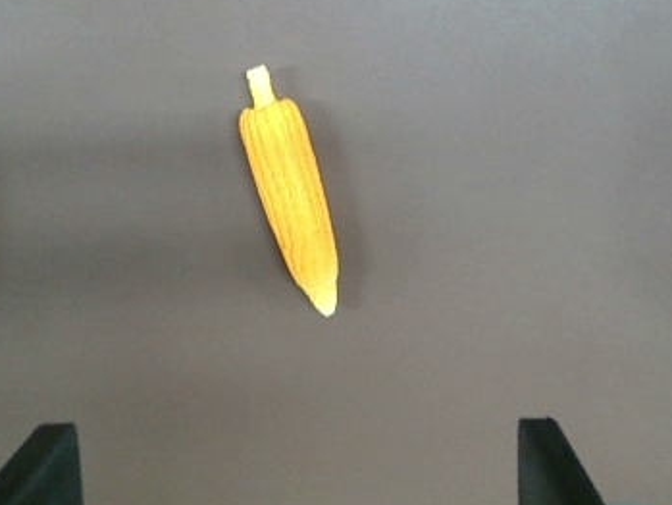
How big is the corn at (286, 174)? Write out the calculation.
Actual size: about 20.8 cm
Opposite edges: (254, 69), (329, 314)
Apparent size = sqrt((329 - 254)^2 + (314 - 69)^2) = 256 px
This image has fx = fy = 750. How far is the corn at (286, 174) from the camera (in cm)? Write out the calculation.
Distance from the camera = focal length * actual size / apparent size = 750 * 20.8 / 256 = 60.9 cm
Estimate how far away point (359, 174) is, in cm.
61.9
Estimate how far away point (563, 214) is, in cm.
61.6
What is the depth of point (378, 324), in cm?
64.0
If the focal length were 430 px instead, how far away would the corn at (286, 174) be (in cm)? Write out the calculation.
Distance from the camera = focal length * actual size / apparent size = 430 * 20.8 / 256 = 34.9 cm
